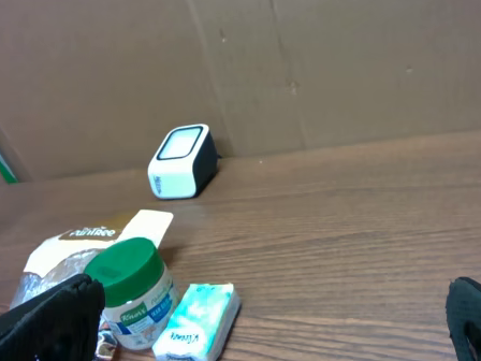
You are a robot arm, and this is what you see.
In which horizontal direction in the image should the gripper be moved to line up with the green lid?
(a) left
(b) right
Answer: a
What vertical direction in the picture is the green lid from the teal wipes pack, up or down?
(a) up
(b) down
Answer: a
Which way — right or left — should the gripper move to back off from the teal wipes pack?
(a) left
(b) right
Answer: b
